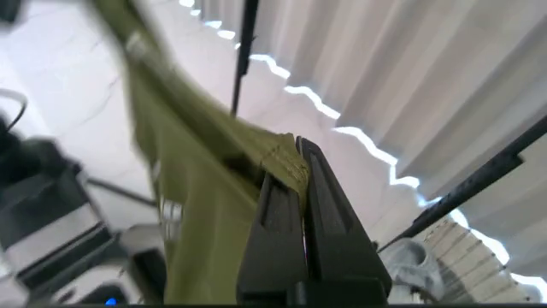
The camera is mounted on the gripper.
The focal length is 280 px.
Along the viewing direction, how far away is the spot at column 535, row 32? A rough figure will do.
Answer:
I'd say 88 centimetres.
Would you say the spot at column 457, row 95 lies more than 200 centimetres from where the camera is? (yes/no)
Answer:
No.
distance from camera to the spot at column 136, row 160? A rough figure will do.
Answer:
Maybe 118 centimetres.
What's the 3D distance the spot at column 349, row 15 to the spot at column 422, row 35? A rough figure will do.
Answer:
Looks like 37 centimetres.
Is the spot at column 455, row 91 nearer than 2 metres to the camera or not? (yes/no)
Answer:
Yes.
